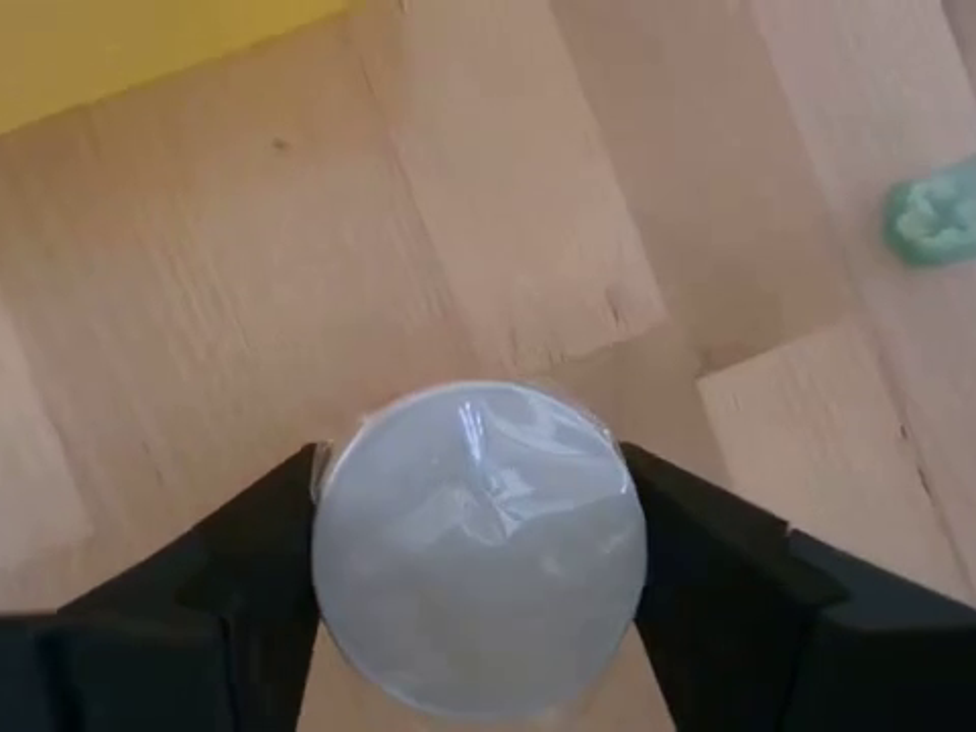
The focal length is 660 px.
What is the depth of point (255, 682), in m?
0.066
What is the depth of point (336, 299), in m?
0.150
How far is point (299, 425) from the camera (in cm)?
14.9
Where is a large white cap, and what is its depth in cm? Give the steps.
Pixel: (480, 552)
Edge pixels: (314, 551), (645, 551)
Span in the image = 645 - 314 = 331 px
True span ~ 4.2 cm
Depth = focal length * true span / span in the image = 660 * 4.2 / 331 = 8.4 cm
